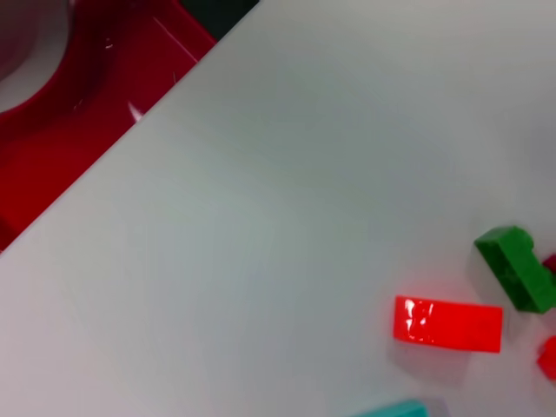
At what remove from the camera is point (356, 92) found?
7.64 inches

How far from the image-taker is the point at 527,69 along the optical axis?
204 mm

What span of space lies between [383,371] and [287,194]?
2.80 inches

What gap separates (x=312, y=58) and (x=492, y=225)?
9.1 centimetres

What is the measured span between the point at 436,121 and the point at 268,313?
0.309ft

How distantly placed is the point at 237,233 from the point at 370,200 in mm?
50

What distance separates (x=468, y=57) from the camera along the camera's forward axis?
0.201m

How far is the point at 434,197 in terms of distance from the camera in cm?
19.5

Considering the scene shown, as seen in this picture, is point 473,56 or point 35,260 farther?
point 473,56

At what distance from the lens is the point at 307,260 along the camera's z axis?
187mm

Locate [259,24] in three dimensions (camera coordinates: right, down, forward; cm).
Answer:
(-0.9, -6.7, 19.1)

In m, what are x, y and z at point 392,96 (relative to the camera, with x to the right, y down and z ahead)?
(0.040, -0.042, 0.196)

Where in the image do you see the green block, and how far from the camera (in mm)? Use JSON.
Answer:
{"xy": [518, 268], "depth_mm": 181}

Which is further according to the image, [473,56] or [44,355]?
[473,56]

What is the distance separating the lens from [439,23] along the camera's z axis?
0.200m

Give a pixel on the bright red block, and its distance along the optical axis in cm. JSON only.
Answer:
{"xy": [447, 324], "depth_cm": 17.8}

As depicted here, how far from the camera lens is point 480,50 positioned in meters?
0.202

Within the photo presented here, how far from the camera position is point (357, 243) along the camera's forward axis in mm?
189
